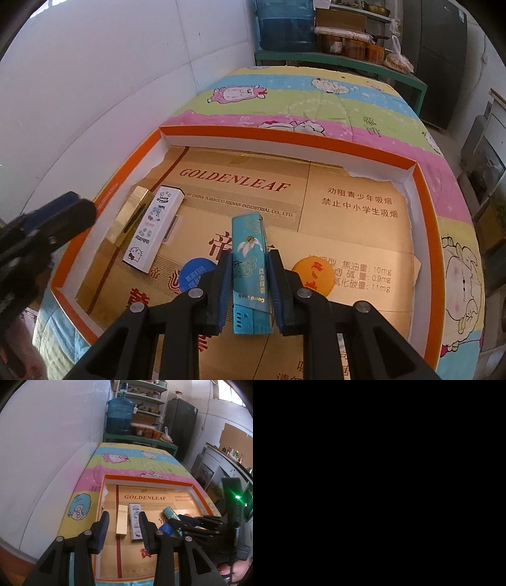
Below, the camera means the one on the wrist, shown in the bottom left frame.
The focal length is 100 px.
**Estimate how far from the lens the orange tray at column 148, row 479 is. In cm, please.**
26.5 cm.

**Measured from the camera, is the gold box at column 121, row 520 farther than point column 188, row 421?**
No.

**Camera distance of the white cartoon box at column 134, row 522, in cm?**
17.2 cm.

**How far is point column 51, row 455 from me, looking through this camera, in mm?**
125 mm.

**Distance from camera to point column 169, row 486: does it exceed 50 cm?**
No.

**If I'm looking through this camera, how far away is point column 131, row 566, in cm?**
12.1 cm.

